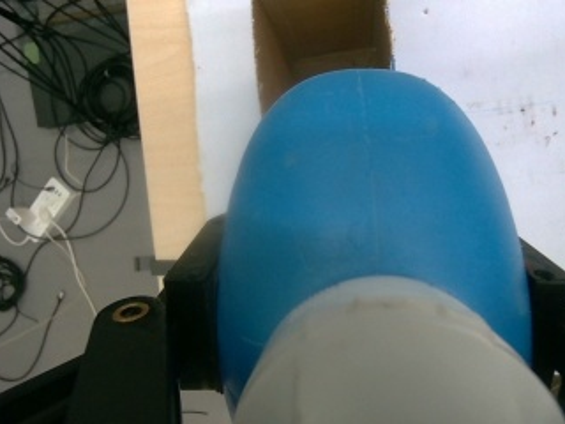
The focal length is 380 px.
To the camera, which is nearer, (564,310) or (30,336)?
(564,310)

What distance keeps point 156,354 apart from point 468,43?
45.3 cm

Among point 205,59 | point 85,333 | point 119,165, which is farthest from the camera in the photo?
point 85,333

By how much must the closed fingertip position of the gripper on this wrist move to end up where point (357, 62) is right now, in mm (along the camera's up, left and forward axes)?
(175, -66, 311)

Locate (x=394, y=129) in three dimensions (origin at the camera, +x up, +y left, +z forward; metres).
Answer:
(0.017, -0.023, 0.077)

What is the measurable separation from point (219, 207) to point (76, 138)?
1014 mm

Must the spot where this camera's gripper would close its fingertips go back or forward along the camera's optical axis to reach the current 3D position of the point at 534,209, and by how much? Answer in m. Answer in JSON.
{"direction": "forward", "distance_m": 0.281}

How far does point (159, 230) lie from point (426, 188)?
0.487 meters

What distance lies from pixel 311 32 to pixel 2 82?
1.379 meters

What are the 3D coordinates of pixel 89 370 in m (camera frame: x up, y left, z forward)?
(-0.024, 0.029, 0.059)

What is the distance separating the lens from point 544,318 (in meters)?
0.073

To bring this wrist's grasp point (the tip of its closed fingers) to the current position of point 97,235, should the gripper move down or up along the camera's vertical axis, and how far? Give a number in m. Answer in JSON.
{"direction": "down", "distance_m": 0.070}

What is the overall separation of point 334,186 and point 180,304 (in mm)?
38

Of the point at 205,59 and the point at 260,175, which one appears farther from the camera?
the point at 205,59

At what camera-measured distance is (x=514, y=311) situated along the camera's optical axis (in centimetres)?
6.9

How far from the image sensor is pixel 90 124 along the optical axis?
1.246 m

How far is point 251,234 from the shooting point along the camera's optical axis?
0.077 metres

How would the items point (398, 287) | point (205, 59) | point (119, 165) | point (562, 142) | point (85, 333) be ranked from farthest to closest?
point (85, 333)
point (119, 165)
point (205, 59)
point (562, 142)
point (398, 287)

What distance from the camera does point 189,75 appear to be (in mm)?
492

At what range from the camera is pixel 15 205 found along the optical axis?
136.0 centimetres

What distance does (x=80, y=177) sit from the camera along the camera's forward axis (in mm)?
1290

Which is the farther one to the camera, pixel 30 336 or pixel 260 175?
pixel 30 336

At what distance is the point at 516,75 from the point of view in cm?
38.9

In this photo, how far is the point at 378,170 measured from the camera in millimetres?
74

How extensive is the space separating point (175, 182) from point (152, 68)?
0.150m

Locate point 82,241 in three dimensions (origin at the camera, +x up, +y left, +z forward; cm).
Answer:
(-9.6, 65.6, 131.2)

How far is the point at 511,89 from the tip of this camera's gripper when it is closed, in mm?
386
